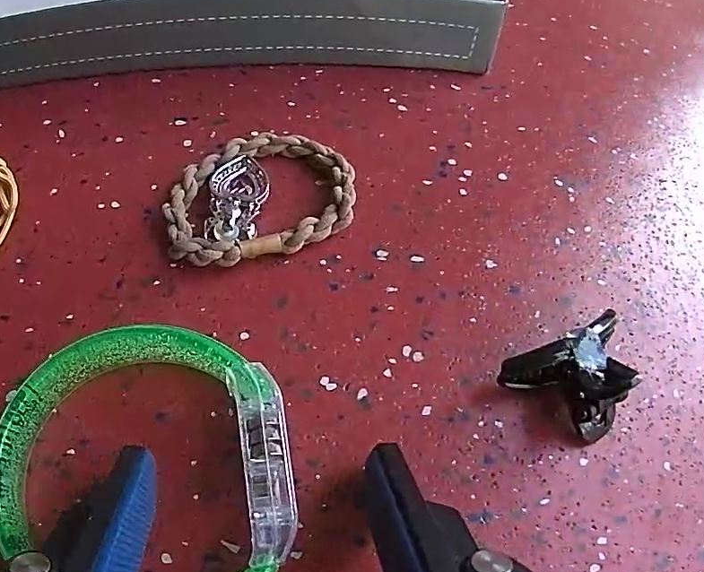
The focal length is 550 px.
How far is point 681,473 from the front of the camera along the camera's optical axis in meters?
0.137

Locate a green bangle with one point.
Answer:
(11, 464)

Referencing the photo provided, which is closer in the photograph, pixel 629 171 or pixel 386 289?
pixel 386 289

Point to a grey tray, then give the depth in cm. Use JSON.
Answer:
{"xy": [174, 38], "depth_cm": 18.8}

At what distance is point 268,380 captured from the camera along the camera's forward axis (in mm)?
124

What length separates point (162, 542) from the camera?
4.42 inches

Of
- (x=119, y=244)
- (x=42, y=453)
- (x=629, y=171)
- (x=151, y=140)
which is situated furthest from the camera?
(x=629, y=171)

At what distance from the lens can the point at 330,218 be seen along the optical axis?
0.523 feet

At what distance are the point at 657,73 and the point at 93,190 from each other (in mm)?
284

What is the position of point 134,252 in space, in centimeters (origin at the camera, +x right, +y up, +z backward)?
(-6.4, 1.0, -15.4)

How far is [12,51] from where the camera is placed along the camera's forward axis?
0.175m

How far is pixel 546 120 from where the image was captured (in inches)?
8.28

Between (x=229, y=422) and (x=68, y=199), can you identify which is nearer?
(x=229, y=422)

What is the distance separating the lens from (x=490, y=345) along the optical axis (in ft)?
0.497

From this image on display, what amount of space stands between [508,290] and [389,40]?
10.9 cm

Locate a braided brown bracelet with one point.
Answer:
(259,212)

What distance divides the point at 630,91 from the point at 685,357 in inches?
5.66

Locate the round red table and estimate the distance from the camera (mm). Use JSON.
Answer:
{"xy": [631, 159], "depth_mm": 207}

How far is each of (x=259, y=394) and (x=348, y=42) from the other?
14.5cm

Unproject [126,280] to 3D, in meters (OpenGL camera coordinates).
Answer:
(-0.064, 0.002, -0.148)

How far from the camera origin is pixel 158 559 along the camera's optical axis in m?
0.110
